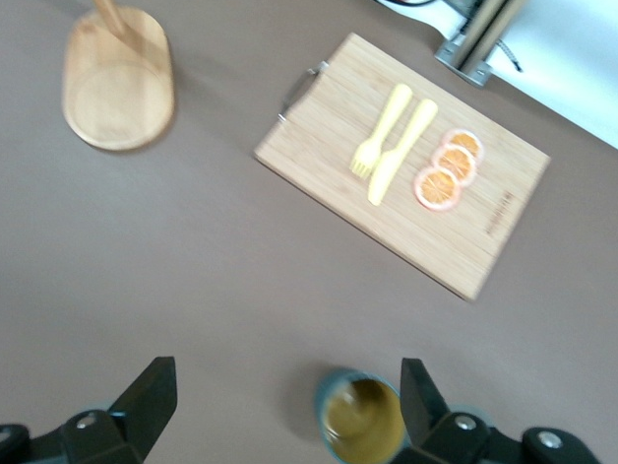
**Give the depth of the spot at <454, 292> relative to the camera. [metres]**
I'd estimate 0.476 metres.

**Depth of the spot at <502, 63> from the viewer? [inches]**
It's roughly 22.6 inches from the lens.

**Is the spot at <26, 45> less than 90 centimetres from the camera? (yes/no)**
yes

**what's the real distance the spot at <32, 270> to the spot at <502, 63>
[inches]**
27.5 inches

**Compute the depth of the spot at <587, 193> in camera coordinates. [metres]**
About 0.531 metres.

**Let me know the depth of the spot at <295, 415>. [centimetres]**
42.7 centimetres.

